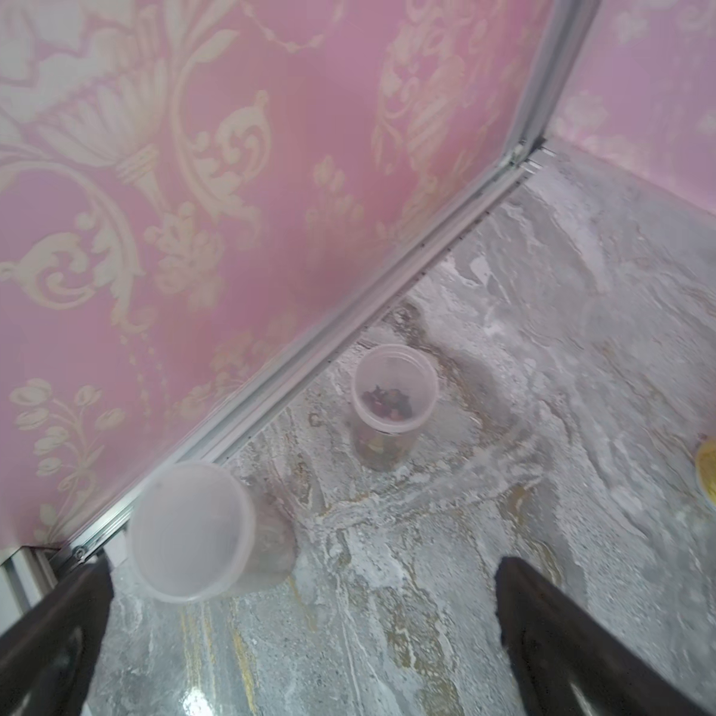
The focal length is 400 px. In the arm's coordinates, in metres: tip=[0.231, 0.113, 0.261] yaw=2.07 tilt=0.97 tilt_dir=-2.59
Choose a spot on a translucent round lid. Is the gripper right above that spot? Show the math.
Translucent round lid: pixel (193, 518)
Spot straight below the gripper: (325, 585)
Gap right in the picture ~ -0.053 m
Gap up in the picture ~ 0.023 m
Picture right, in the arm's axes = (cos(yaw), sin(yaw)) = (cos(2.07), sin(2.07)) = (-0.479, 0.878)
Picture up, in the arm's axes = (-sin(yaw), cos(yaw)) = (-0.878, -0.479)
Move = gap right * picture right + gap up * picture up = -0.053 * (-0.479, 0.878) + 0.023 * (-0.878, -0.479) = (0.005, -0.058) m
Goal = tip + move = (0.231, 0.113) + (0.005, -0.058) = (0.236, 0.055) m
Length of the move = sqrt(0.005**2 + (-0.058)**2) = 0.058 m
Lined up (within 0.02 m)? 0.058 >= 0.02, so no
